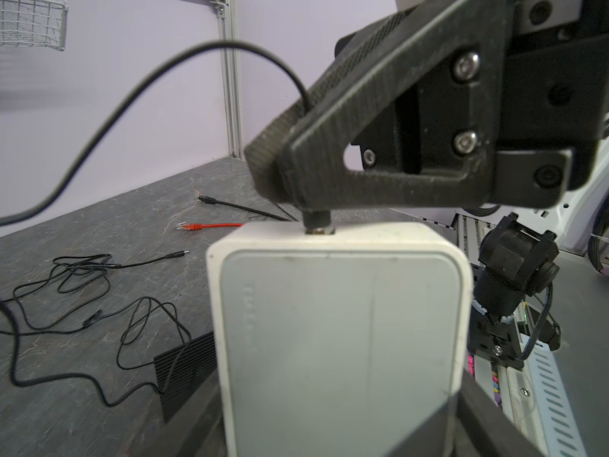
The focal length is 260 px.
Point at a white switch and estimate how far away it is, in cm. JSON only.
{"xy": [338, 336], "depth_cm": 6.9}
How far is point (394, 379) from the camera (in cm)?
7.2
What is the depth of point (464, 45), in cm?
7.5
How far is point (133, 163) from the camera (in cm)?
59.8
